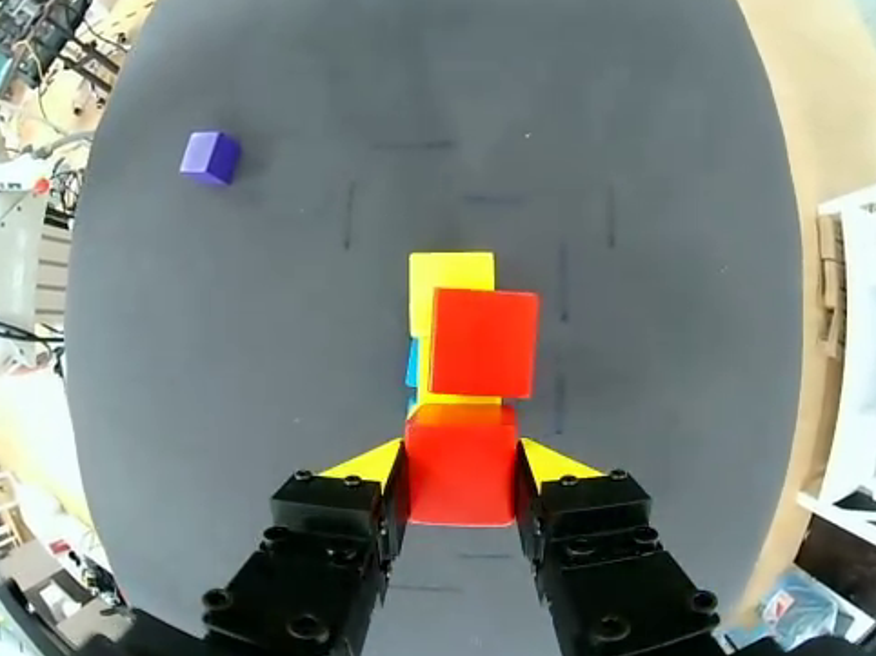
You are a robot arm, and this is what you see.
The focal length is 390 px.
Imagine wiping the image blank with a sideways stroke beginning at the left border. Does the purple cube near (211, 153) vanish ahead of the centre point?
yes
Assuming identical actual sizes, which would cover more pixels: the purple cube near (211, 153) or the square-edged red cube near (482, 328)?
the square-edged red cube
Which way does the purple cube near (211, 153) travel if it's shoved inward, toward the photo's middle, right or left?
right
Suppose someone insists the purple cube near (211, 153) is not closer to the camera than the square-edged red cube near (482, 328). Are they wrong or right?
right
